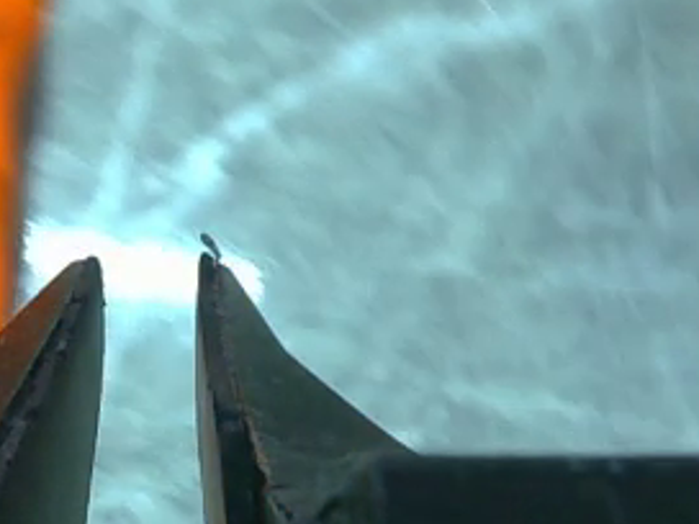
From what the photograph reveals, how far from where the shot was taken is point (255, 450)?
0.08 m

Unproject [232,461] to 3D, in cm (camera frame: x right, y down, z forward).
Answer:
(-1.0, 1.6, 8.3)

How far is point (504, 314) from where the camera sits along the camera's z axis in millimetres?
306

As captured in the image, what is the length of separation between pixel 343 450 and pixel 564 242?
223 millimetres

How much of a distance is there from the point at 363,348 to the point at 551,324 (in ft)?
0.18

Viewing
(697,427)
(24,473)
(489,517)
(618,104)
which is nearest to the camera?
(489,517)

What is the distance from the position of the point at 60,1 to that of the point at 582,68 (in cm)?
15.5

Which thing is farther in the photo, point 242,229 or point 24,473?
point 242,229

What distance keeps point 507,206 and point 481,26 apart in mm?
51

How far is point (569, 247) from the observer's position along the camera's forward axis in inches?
11.71

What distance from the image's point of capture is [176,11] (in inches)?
11.61

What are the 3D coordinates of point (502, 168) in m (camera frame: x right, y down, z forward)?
(0.042, -0.027, 0.293)

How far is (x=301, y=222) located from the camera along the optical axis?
12.13 inches

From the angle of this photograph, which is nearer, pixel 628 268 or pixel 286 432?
pixel 286 432

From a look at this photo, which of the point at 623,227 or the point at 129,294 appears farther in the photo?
the point at 129,294

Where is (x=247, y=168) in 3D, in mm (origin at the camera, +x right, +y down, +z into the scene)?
(-31, -29, 306)

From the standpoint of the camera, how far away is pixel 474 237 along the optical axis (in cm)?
30.1

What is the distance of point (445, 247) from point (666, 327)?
6.3cm

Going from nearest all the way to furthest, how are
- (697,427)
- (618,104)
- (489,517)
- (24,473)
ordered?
(489,517), (24,473), (618,104), (697,427)

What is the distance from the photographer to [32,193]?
32.1 cm

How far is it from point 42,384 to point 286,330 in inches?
8.83

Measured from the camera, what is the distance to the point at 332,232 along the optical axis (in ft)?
1.01

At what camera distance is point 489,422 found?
0.32 meters
